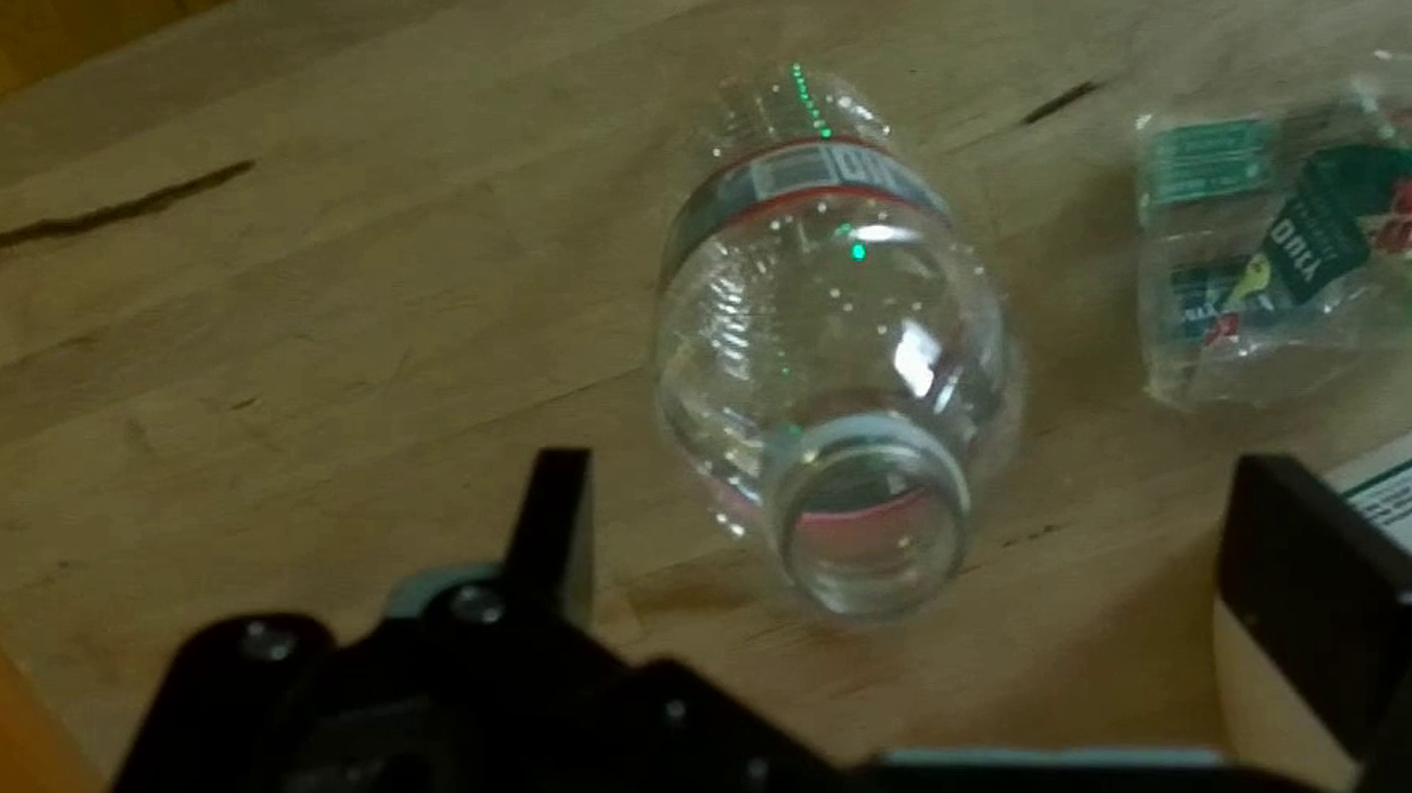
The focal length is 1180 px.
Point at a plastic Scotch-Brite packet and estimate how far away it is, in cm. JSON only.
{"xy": [1353, 218], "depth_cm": 30.1}
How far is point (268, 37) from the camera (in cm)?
31.4
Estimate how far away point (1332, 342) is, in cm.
34.1
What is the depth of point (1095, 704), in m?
0.409
